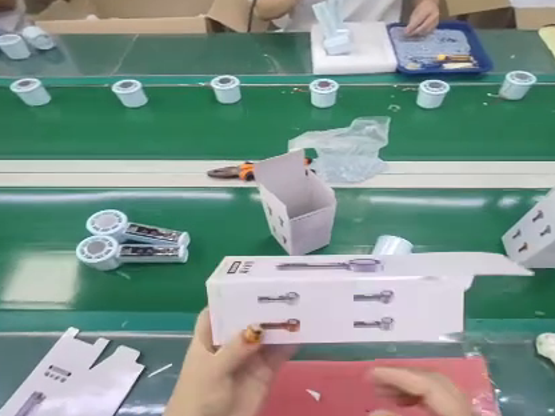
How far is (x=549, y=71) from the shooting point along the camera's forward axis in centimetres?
94.7

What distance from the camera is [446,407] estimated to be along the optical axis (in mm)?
284

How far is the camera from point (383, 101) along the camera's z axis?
93.1cm

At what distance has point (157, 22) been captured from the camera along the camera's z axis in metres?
1.57

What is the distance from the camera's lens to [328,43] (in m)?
1.01

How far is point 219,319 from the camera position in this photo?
0.34m

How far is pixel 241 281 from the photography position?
329mm

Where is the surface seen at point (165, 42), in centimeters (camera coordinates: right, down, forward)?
(-29.6, -58.2, 112.9)

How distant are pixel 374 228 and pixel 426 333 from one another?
0.69 meters

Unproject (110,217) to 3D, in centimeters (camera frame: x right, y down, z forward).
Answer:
(-27.1, 2.1, 70.9)

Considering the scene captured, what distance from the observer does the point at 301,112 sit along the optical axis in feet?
3.18

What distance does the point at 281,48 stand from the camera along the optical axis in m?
1.18

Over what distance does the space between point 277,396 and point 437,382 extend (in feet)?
1.04

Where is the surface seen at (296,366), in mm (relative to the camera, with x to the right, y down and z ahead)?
(26, 276, 562)

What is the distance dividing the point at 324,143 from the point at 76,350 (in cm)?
54.3
